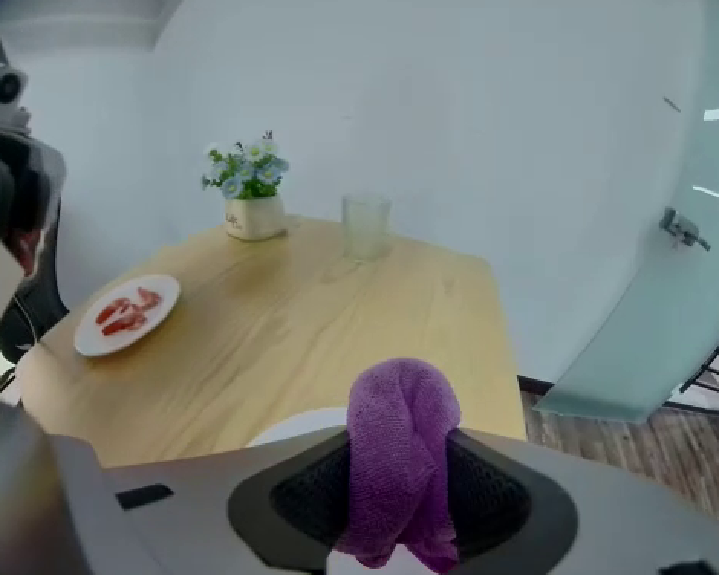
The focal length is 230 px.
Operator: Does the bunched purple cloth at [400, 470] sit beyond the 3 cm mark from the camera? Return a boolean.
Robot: True
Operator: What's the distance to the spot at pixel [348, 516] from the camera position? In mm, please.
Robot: Roughly 70 mm from the viewpoint.
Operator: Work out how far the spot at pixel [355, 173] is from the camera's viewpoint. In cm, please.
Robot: About 76.1 cm.
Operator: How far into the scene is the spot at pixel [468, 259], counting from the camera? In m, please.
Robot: Somewhere near 0.466 m.
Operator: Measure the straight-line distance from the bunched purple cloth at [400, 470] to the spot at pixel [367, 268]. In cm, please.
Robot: About 33.3 cm.
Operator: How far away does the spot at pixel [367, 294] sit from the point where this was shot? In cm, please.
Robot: Roughly 32.5 cm from the viewpoint.
